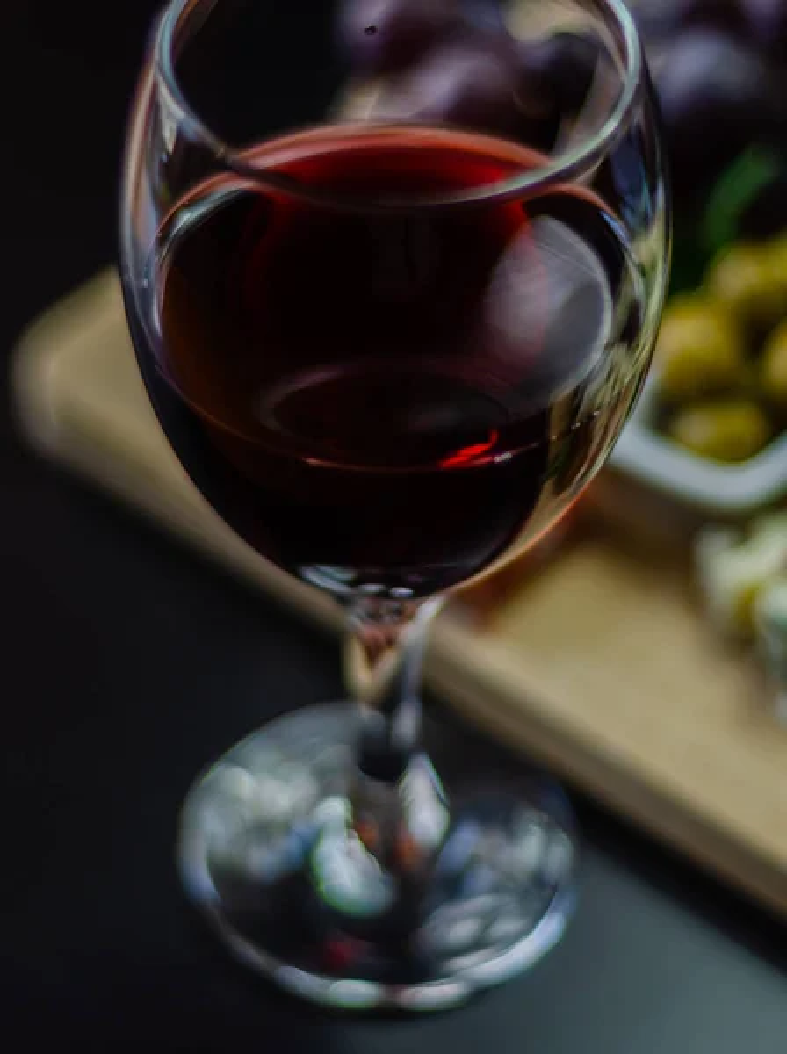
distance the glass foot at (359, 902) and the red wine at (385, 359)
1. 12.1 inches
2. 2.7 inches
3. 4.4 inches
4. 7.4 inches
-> 3. 4.4 inches
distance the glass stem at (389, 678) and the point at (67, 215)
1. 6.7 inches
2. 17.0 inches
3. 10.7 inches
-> 1. 6.7 inches
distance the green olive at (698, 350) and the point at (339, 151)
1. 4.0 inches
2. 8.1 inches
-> 1. 4.0 inches
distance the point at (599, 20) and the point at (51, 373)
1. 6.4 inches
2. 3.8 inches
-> 1. 6.4 inches
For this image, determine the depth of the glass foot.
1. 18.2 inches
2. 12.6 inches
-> 1. 18.2 inches
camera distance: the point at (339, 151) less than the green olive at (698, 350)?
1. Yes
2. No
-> 1. Yes
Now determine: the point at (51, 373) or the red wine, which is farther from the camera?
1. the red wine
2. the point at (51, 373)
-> 2. the point at (51, 373)
